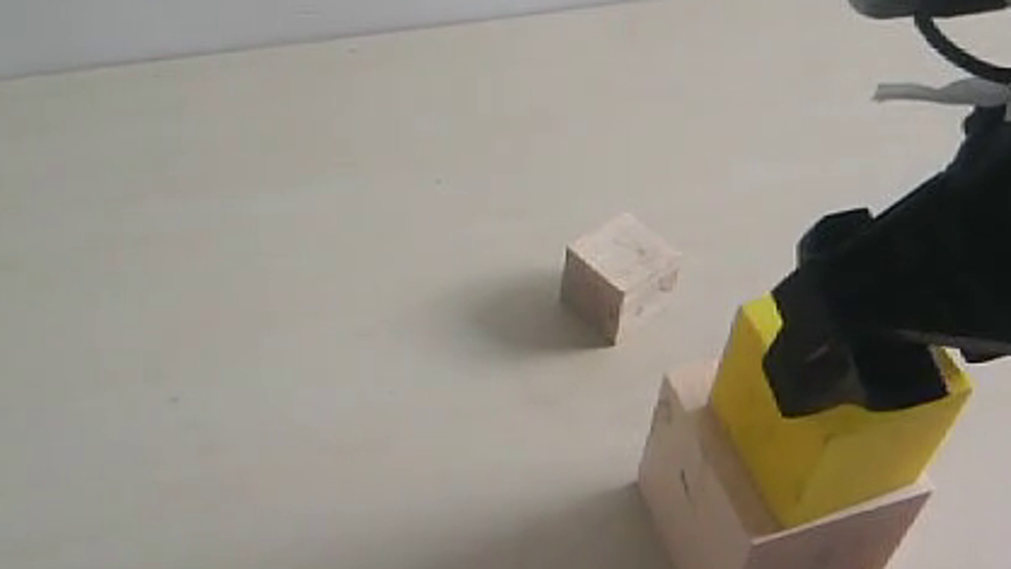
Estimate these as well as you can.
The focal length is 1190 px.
Measured point to point, the yellow cube at [821, 463] and the tiny pale wood cube at [622, 267] are 18.8 cm apart.
The tiny pale wood cube at [622, 267] is roughly 5.2 cm across.
